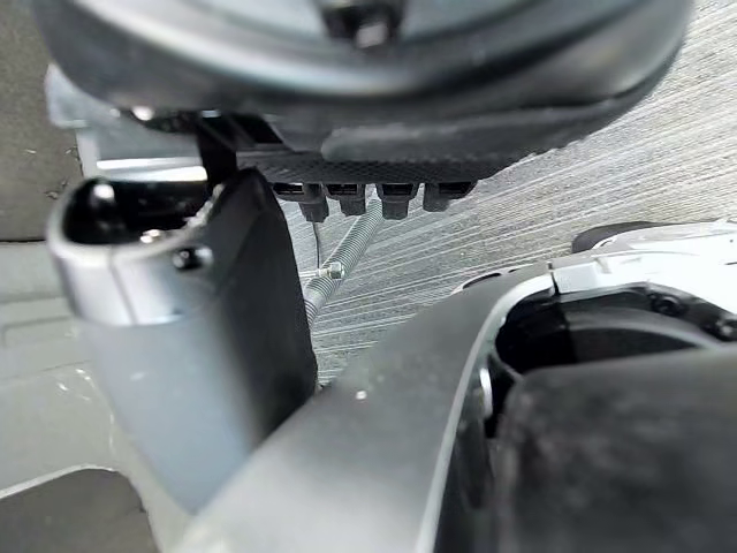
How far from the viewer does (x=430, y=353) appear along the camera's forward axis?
81 millimetres

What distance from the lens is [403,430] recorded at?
6.1 cm

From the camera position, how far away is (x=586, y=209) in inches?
21.00

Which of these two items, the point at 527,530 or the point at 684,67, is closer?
the point at 527,530

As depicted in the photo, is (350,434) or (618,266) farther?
(618,266)

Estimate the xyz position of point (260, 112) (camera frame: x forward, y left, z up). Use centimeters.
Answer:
(5.0, 1.6, 2.5)

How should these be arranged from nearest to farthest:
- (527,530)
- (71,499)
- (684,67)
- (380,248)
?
(527,530)
(71,499)
(684,67)
(380,248)

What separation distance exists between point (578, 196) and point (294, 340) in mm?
597

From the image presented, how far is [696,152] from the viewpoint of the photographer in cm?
45.0

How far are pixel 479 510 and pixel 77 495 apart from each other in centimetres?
17.6

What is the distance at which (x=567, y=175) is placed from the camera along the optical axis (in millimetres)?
543

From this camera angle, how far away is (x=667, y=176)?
47.2 cm

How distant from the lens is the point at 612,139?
502 mm

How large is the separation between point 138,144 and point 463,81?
4.8 centimetres

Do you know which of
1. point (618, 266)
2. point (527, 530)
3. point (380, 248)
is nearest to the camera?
point (527, 530)

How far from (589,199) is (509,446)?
0.593 m

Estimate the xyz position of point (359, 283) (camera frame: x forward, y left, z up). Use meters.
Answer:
(0.828, 0.032, -0.005)

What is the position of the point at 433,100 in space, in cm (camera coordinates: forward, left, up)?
(4.9, -0.9, 2.6)

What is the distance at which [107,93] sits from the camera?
0.046 m

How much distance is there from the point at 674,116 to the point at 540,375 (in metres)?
0.595

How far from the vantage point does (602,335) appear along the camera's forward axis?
0.093 metres

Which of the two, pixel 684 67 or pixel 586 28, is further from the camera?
pixel 684 67

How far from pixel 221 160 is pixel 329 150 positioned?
1.8 centimetres
